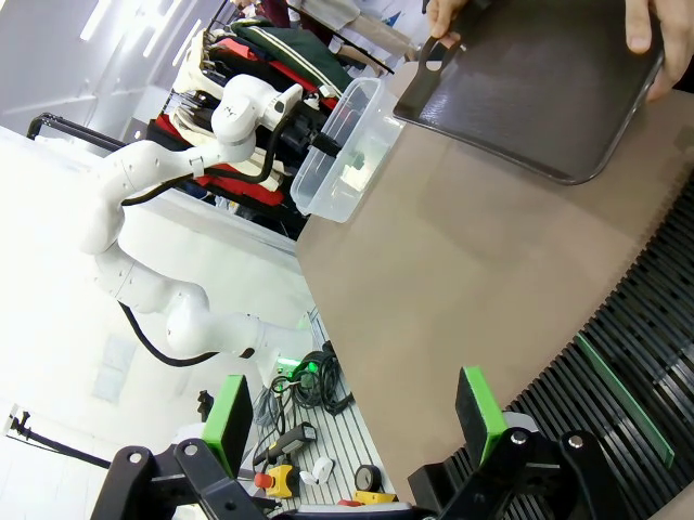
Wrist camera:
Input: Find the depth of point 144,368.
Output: The depth is 2.087 m.
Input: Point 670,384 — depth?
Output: Approximately 0.224 m.
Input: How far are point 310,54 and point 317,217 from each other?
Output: Close to 1.081 m.
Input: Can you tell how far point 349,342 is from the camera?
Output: Close to 0.667 m.
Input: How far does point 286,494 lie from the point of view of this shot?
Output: It's about 0.841 m away.
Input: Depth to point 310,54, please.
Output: Its depth is about 1.670 m.
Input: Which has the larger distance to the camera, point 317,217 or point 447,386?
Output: Point 317,217 is the farther one.
